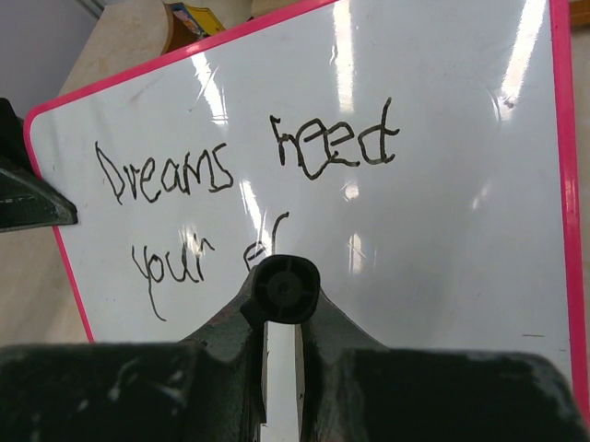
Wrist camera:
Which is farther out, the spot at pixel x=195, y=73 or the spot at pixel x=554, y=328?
the spot at pixel x=195, y=73
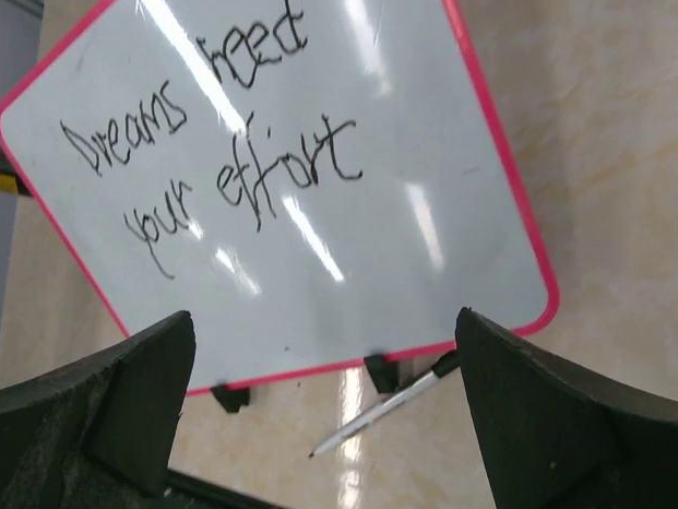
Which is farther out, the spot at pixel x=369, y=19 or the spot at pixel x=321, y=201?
the spot at pixel x=321, y=201
